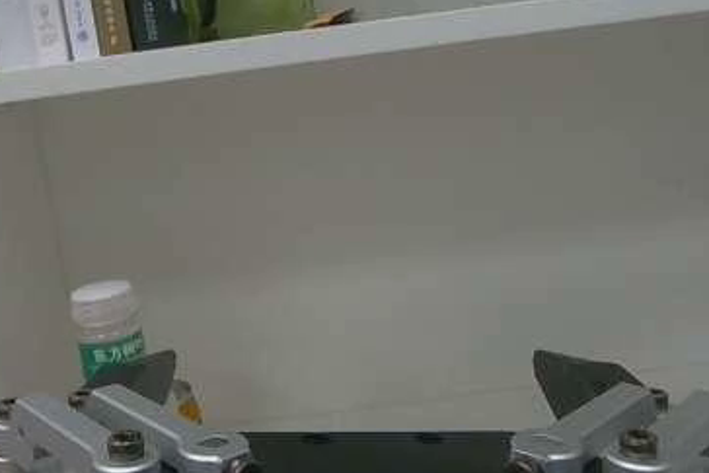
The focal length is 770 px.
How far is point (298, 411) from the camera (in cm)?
72.1
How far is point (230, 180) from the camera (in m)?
0.683
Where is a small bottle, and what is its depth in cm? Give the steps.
Location: (104, 306)
Opposite edges: (79, 333), (138, 322)
Apparent size = sqrt((138 - 79)**2 + (333 - 322)**2) = 60 px
True size ~ 3.7 cm
Distance = focal length * true size / apparent size = 770 * 3.7 / 60 = 47.5 cm
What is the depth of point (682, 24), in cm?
66.2
